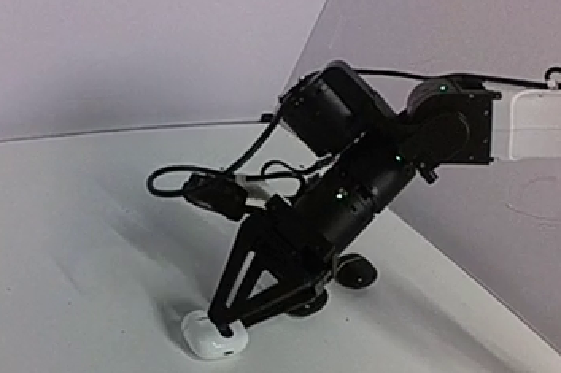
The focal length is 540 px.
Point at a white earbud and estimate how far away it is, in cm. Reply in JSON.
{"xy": [204, 337], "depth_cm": 43.8}
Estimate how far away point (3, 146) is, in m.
0.56
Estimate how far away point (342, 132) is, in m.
0.40
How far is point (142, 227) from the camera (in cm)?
54.3
